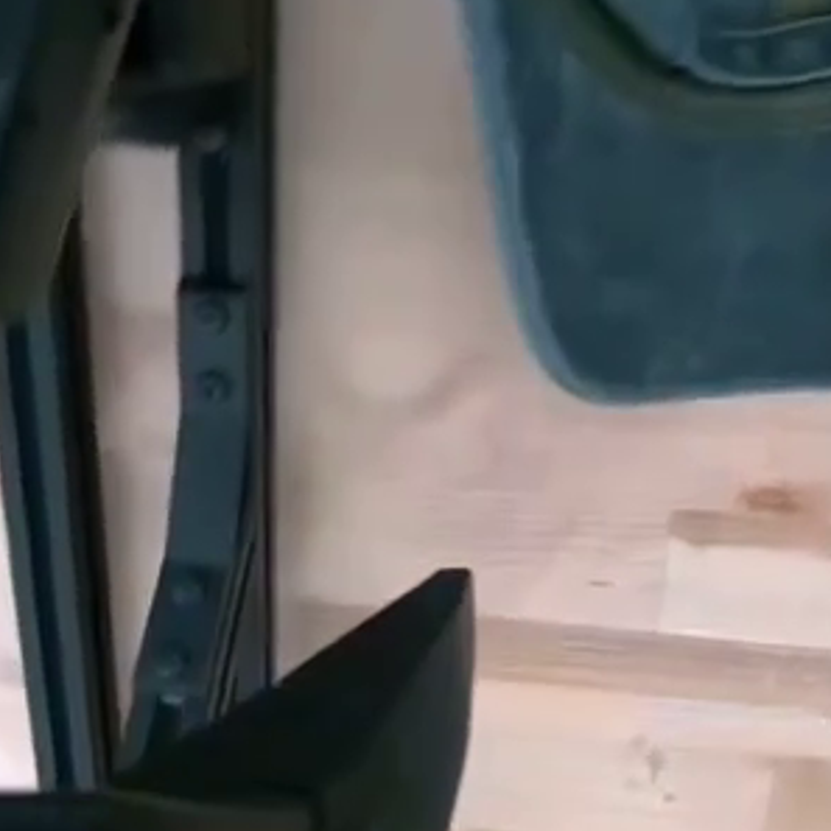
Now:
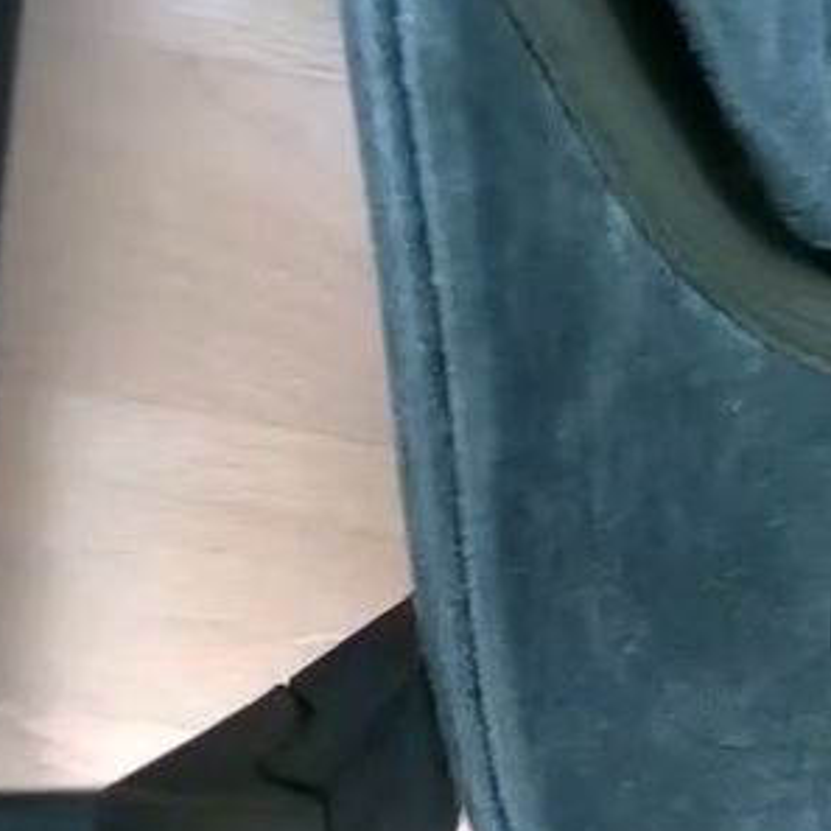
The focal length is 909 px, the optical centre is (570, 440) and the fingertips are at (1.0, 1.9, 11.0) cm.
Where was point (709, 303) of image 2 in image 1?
[620, 96]
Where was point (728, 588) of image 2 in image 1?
[638, 234]
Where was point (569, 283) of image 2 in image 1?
[549, 95]
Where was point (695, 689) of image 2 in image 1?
[633, 279]
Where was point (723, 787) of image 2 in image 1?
[644, 340]
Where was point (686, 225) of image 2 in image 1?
[605, 59]
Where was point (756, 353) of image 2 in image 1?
[655, 113]
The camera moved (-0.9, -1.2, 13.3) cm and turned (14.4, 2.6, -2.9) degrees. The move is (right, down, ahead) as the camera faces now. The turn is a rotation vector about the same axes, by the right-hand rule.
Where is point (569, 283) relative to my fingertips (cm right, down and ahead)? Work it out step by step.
In image 1: (549, 95)
Lens distortion: too large to triangulate
Estimated depth ≈ 9.7 cm
Right of the camera = (x - centre x) · depth / focal length = (569 - 570) · 9.7 / 909 = 0.0 cm
Down from the camera = (y - centre y) · depth / focal length = (283 - 440) · 9.7 / 909 = -1.7 cm
From the fingertips = (right, down, depth) - fingertips = (0.0, -1.7, 9.7) - (1.0, 1.9, 11.0) = (-1.0, -3.6, -1.3) cm
If I closed now, would that point be between the fingertips? no
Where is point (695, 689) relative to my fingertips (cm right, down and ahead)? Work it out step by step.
In image 1: (633, 279)
Lens distortion: small
Without the rotation = (633, 279) rotated by (-14.4, -2.6, 2.9) degrees = (593, 512)
Disparity in y = 512 - 689 = -177 px
Pixels from centre = 512 - 440 = 72 px
Depth = (focal length · move down - pixels from centre · move ahead) / disparity = (909 · (-1.2) - 72 · 13.3) / (-177) = (-1090.8 - 957.6) / (-177) = -2048.4 / (-177) = 11.6 cm
Right of the camera = (x - centre x) · depth / focal length = (695 - 570) · 11.6 / 909 = 1.6 cm
Down from the camera = (y - centre y) · depth / focal length = (689 - 440) · 11.6 / 909 = 3.2 cm
From the fingertips = (right, down, depth) - fingertips = (1.6, 3.2, 11.6) - (1.0, 1.9, 11.0) = (0.6, 1.3, 0.6) cm
If I closed now, would that point be between the fingertips? maybe
